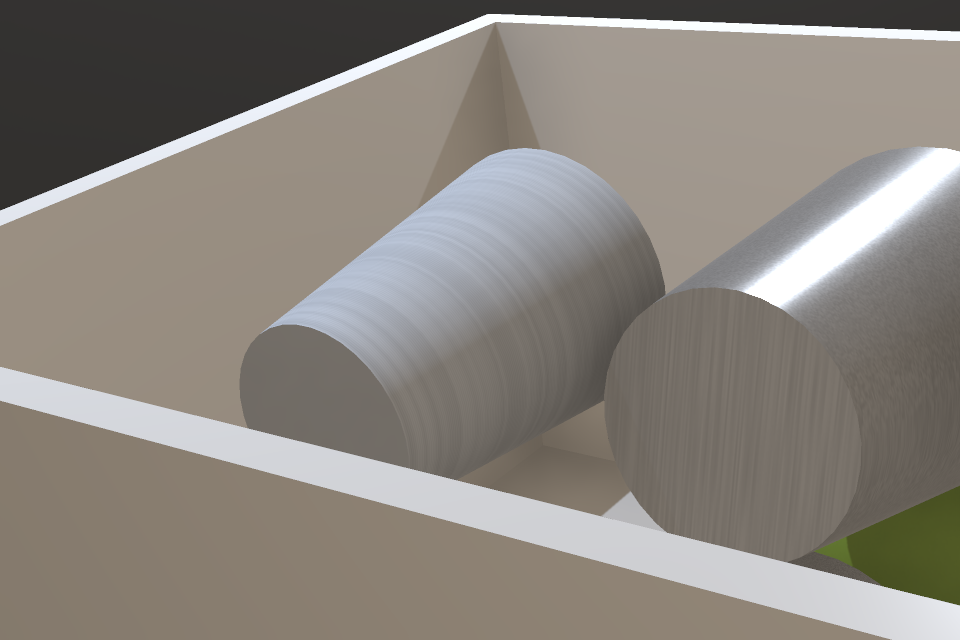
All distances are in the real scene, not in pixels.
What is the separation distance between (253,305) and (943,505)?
208 millimetres

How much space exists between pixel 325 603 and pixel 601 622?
0.057m

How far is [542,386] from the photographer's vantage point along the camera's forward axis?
346 millimetres

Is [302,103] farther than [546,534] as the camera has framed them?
Yes

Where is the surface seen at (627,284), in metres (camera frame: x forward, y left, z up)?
(0.362, -0.033, 0.008)

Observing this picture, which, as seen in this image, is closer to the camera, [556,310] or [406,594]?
[406,594]

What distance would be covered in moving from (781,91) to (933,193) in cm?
14.2

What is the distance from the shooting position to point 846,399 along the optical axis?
0.319 metres

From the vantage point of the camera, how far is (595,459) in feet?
2.025

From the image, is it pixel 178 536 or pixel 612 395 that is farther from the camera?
pixel 612 395

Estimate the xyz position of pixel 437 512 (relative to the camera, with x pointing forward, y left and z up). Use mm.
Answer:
(249, 7, -30)

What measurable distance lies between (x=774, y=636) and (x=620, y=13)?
0.760m

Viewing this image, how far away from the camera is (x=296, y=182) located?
50.0 centimetres

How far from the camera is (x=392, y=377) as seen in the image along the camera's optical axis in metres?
0.318

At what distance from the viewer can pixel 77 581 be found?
1.040 ft

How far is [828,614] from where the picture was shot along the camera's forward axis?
0.212 metres

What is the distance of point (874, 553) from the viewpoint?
1.399 feet
